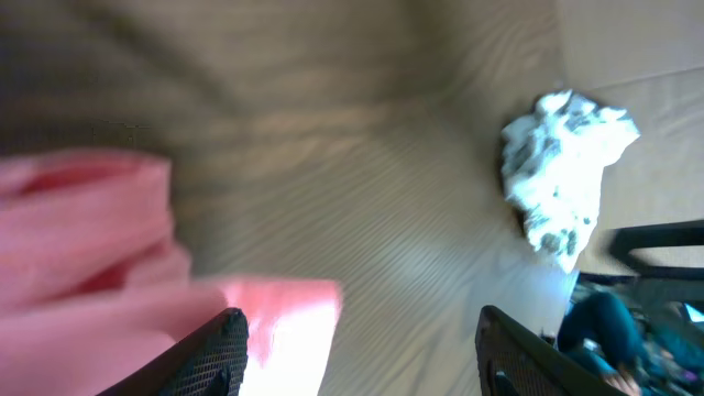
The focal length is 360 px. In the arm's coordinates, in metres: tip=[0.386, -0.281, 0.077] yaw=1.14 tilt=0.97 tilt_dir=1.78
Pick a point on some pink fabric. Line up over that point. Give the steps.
Pink fabric: pixel (101, 298)
Going straight down, the gripper lands at: (194, 283)
Offset right in the picture ≈ -0.037 m
Offset up in the picture ≈ 0.001 m
Picture right, in the arm's axes = (cos(yaw), sin(yaw)) = (cos(1.14), sin(1.14)) = (0.418, 0.909)
Picture up, in the arm's axes = (-sin(yaw), cos(yaw)) = (-0.909, 0.418)
Move = offset right · picture right + offset up · picture up = -0.037 · (0.418, 0.909) + 0.001 · (-0.909, 0.418) = (-0.016, -0.033) m
Target = tip + move = (0.386, -0.281) + (-0.016, -0.033) = (0.370, -0.314) m
Distance to move = √((-0.016)² + (-0.033)²) = 0.037 m
Lined up before the move (within 0.02 m)? 0.037 ≥ 0.02, so no
